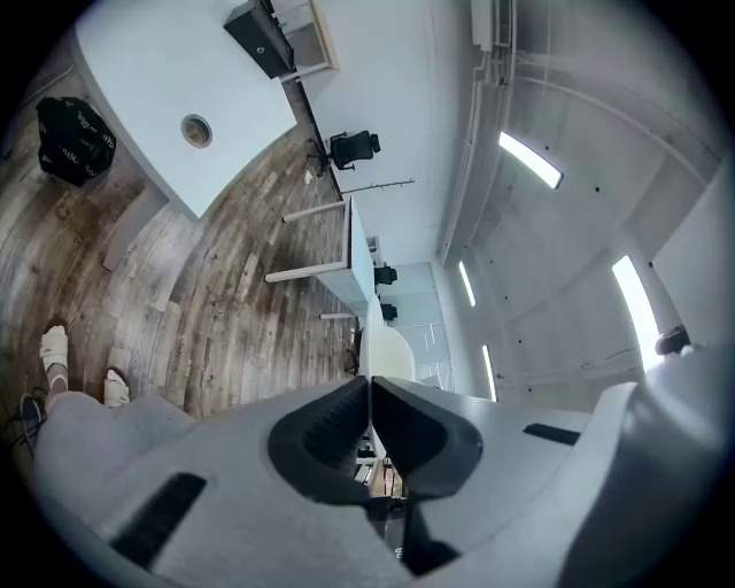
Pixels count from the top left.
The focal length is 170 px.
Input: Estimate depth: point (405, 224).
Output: In camera coordinates, point (405, 224) has a depth of 429 cm.
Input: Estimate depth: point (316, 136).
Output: In camera coordinates, point (316, 136) has a depth of 228 cm.
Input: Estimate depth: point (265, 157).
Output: In camera coordinates, point (265, 157) has a depth of 120 cm.
